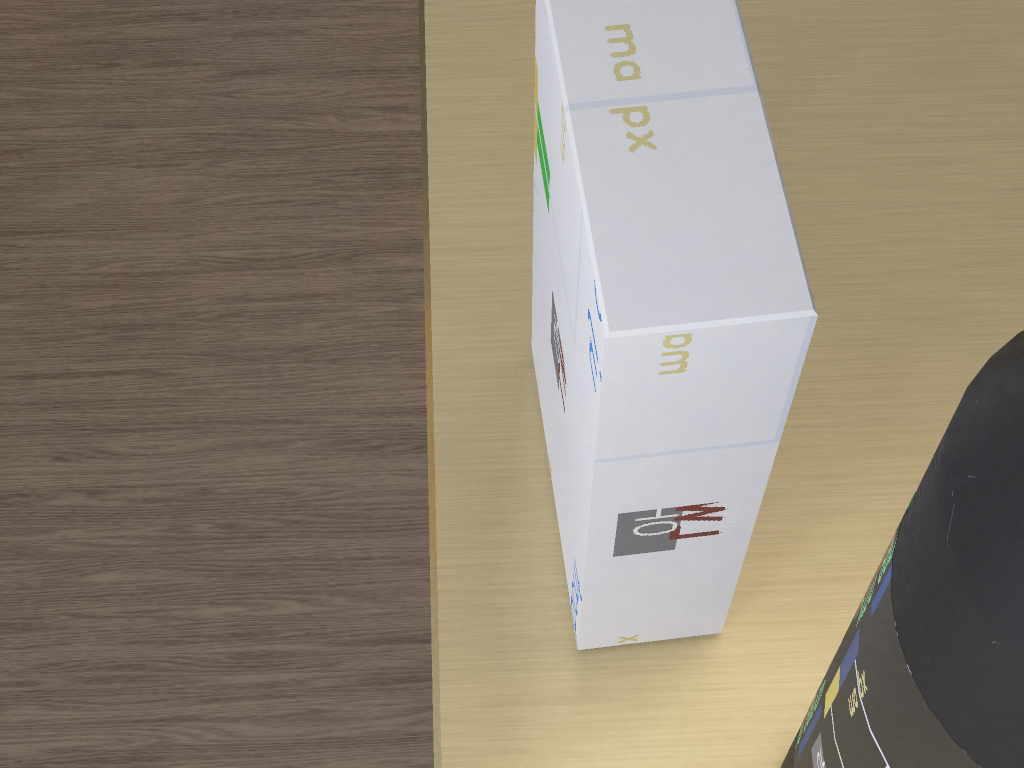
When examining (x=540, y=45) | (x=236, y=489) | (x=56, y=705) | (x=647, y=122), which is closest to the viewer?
(x=647, y=122)

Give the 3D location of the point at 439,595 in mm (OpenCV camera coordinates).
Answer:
(-19, 56, 428)

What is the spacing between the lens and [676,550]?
370 mm

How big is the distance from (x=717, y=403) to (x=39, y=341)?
1.223 m

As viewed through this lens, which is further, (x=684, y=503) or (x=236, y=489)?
(x=236, y=489)

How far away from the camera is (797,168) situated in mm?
495

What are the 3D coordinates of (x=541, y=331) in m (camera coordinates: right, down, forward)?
(0.008, -0.014, 0.422)

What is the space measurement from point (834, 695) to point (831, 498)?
131 millimetres

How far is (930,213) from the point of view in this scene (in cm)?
48.7

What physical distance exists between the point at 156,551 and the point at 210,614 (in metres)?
0.074

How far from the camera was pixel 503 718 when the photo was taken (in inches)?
16.19

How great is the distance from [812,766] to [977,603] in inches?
4.81

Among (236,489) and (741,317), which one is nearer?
(741,317)

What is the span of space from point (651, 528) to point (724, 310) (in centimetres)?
8.5

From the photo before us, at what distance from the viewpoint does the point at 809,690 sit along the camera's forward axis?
1.360 feet

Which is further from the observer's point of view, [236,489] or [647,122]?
[236,489]

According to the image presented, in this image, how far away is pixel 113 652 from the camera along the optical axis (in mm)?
1299

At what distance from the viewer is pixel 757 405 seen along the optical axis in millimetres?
312

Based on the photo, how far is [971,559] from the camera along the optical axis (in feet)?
0.747

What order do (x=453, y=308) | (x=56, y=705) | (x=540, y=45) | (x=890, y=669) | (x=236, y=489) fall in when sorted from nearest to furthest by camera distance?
(x=890, y=669) → (x=540, y=45) → (x=453, y=308) → (x=56, y=705) → (x=236, y=489)

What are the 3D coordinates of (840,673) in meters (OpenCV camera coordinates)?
(0.063, 0.056, 0.311)

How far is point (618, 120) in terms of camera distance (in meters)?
0.305

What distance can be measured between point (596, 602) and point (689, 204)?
0.423 feet
